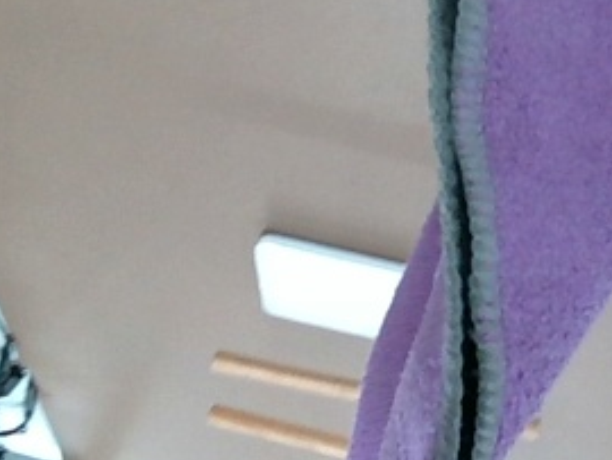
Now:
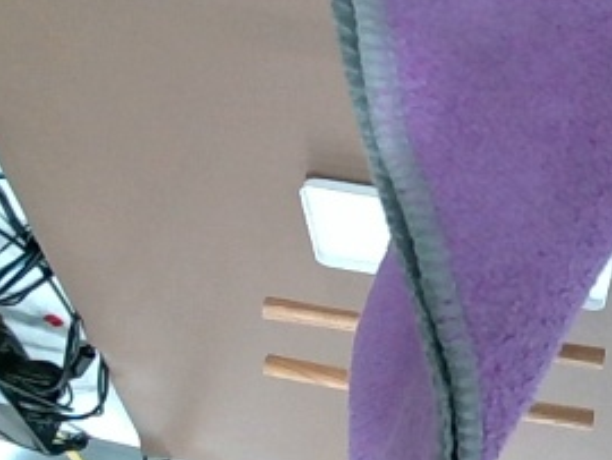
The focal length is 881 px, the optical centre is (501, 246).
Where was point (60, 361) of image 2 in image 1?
out of view
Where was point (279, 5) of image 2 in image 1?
[255, 82]
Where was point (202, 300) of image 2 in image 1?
[143, 333]
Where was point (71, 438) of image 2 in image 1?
out of view
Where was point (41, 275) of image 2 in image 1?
out of view
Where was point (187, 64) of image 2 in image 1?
[155, 123]
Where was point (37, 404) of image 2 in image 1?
out of view
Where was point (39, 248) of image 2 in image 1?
out of view
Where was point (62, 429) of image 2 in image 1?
out of view
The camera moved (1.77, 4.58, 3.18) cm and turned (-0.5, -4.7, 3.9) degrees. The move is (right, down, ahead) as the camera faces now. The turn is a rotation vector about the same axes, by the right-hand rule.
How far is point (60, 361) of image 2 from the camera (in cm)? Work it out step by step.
Same point in image 1: out of view, so can't triangulate
Estimated depth ≈ 102.3 cm
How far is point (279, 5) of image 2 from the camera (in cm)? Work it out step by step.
Same point in image 1: (255, 82)
Lens distortion: small
With the camera's turn undone = (255, 82) rotated by (0.5, 4.7, -3.9) degrees = (320, 92)
Parallax in y = 92 − 5 = 87 px
Pixels from centre = 92 − 246 = -154 px
Depth = (focal length × move down − pixels from centre × move ahead) / parallax = (881 × 4.58 − (-154) × 3.18) / 87 = (4034.98 − (-489.72)) / 87 = 4524.7 / 87 = 52.0 cm
